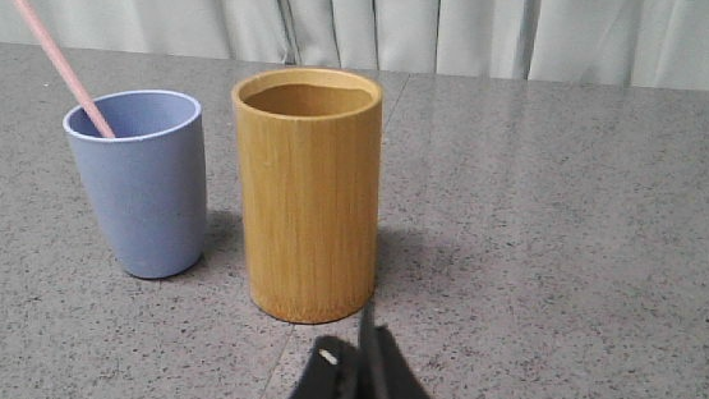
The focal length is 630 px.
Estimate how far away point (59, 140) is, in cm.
60.4
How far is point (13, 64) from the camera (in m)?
0.808
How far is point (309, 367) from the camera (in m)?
0.099
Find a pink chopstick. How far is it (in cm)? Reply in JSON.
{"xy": [42, 32], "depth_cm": 36.8}
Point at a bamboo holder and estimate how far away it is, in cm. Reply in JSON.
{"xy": [307, 211], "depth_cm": 33.2}
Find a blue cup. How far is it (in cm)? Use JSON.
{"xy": [138, 184], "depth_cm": 36.4}
